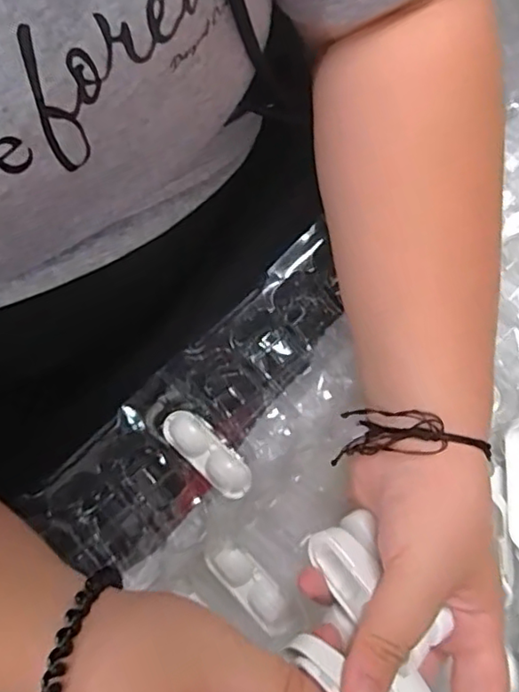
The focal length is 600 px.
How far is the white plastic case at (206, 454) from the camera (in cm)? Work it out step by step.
Endpoints: (168, 414), (247, 493)
True size ≈ 6.4 cm
Size in the image = √((247 − 168)² + (493 − 414)²) = 112 px
Depth = focal length × true size ÷ size in the image = 600 × 6.4 ÷ 112 = 34.3 cm
